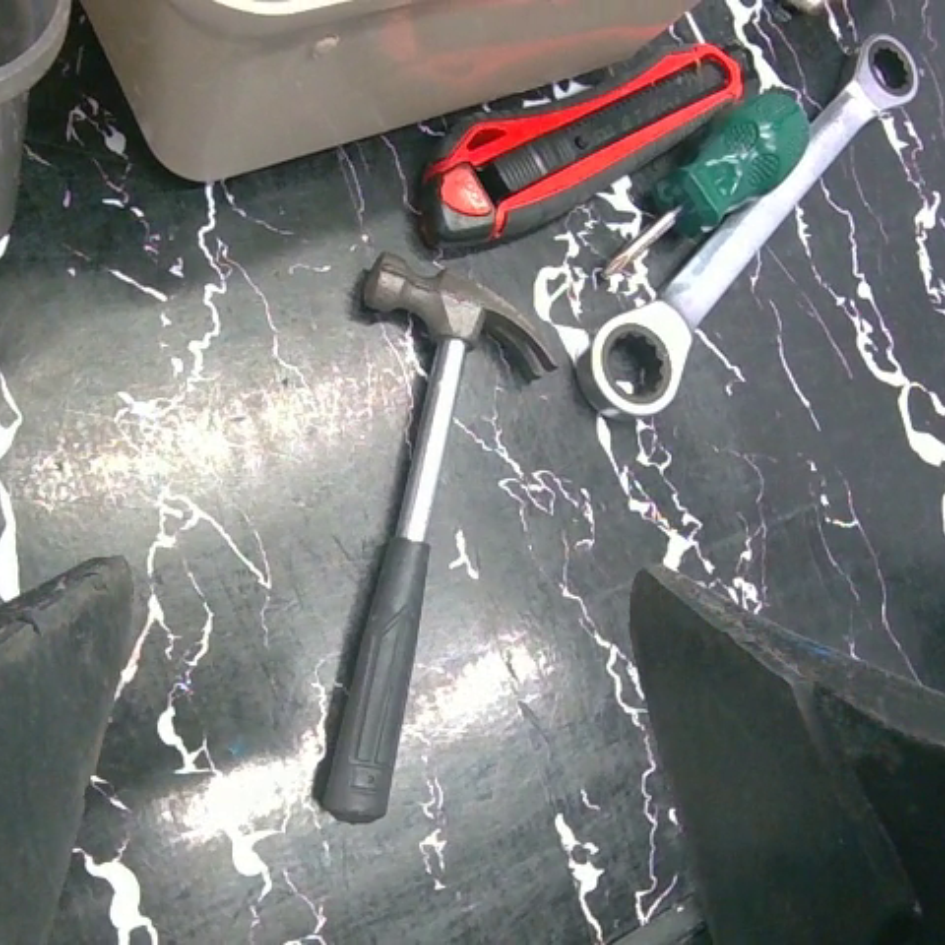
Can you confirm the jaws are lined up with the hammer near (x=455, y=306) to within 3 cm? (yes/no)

No

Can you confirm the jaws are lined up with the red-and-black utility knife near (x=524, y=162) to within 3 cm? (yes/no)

No

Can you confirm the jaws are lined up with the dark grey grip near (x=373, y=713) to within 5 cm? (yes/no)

No

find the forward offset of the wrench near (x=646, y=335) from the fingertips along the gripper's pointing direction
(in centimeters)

14.5 cm

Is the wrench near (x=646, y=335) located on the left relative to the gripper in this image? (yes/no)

No

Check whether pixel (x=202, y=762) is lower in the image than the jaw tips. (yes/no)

Yes

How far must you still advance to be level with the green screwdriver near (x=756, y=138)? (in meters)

0.201 m

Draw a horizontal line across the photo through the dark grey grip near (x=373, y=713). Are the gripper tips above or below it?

Above

